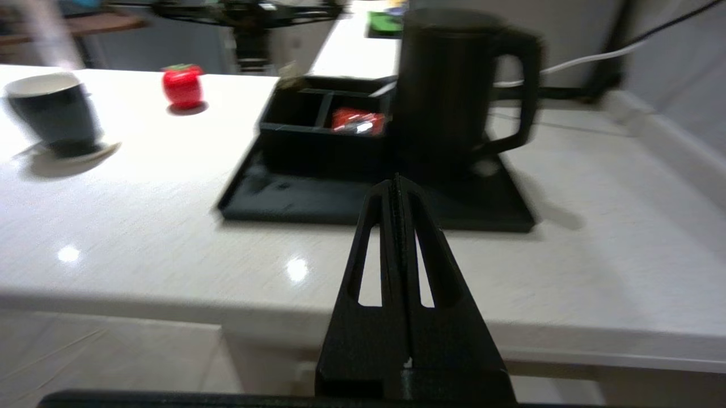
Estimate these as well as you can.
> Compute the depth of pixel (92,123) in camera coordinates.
~49.7 centimeters
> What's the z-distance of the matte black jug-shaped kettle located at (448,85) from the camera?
~39.1 centimeters
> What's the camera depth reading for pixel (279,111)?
~49.2 centimeters
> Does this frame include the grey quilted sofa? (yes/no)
no
